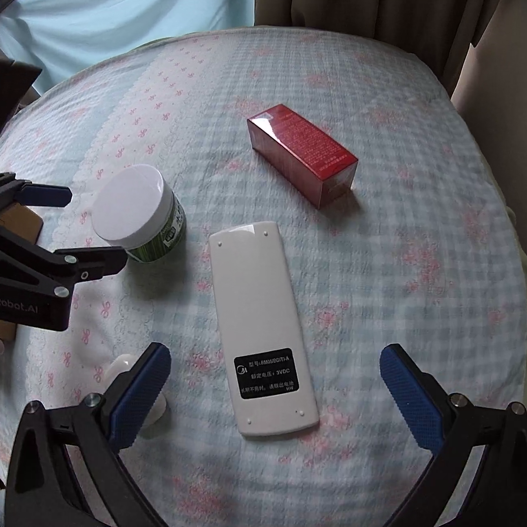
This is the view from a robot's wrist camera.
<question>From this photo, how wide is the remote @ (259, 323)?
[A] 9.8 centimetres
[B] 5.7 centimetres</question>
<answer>[B] 5.7 centimetres</answer>
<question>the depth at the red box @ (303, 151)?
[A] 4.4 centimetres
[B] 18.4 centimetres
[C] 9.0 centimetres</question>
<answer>[B] 18.4 centimetres</answer>
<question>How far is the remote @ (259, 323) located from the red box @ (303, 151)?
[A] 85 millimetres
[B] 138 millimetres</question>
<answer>[B] 138 millimetres</answer>
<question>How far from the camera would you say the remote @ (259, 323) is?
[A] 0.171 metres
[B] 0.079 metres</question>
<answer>[A] 0.171 metres</answer>
